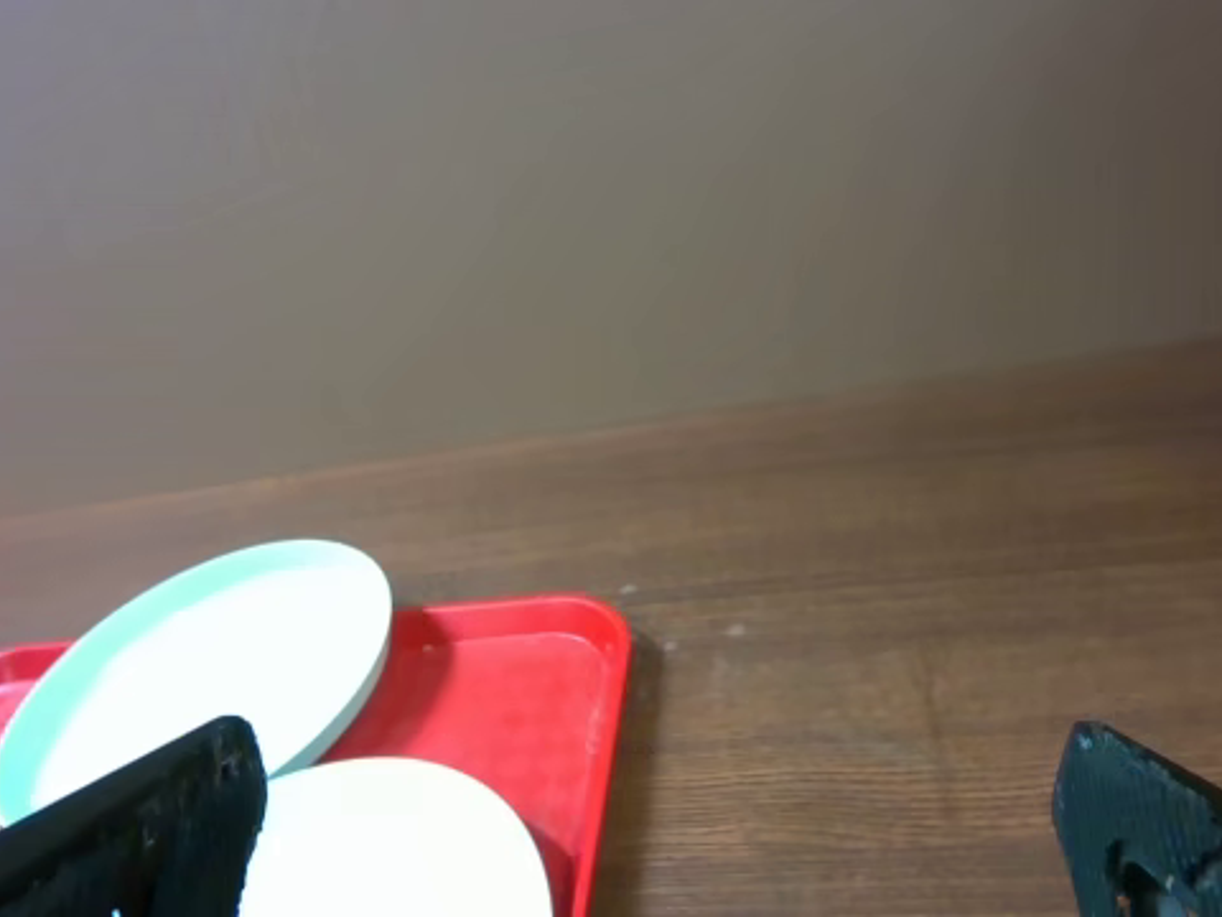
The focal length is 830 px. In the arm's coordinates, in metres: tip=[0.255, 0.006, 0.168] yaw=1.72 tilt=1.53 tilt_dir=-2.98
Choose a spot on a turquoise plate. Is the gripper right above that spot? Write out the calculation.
Turquoise plate: at (197, 668)
Going straight down, the gripper lands: below the image
Gap right in the image ≈ -0.277 m
Gap up in the image ≈ 0.258 m
Image right, in the arm's axes = (cos(yaw), sin(yaw)) = (cos(1.72), sin(1.72)) = (-0.149, 0.989)
Image up, in the arm's axes = (-sin(yaw), cos(yaw)) = (-0.989, -0.149)
Move = gap right · image right + gap up · image up = -0.277 · (-0.149, 0.989) + 0.258 · (-0.989, -0.149) = (-0.214, -0.312) m
Goal = tip + move = (0.255, 0.006) + (-0.214, -0.312) = (0.041, -0.306) m
Distance to move = √((-0.214)² + (-0.312)²) = 0.378 m
Lined up (within 0.02 m)? 0.378 ≥ 0.02, so no
